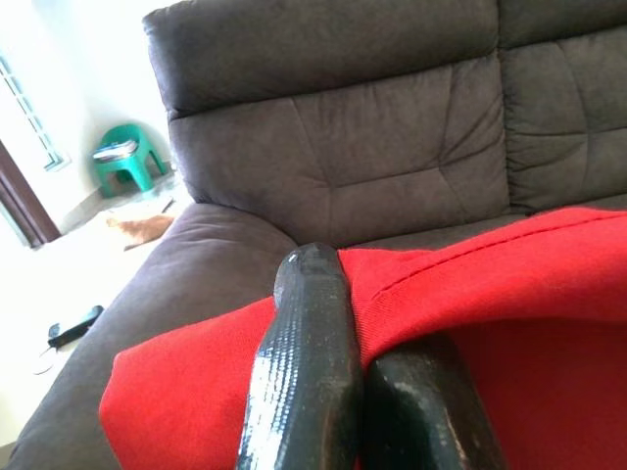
### Estimate depth: point (x=244, y=322).
101 mm

### nearer the camera? point (x=388, y=383) or point (x=256, y=242)
point (x=388, y=383)

### Which of the two, point (x=449, y=228) or point (x=466, y=255), is further from the camera?
point (x=449, y=228)

### Which object lies further away from the lens, point (x=506, y=184) or the red cloth at (x=489, y=293)?
point (x=506, y=184)

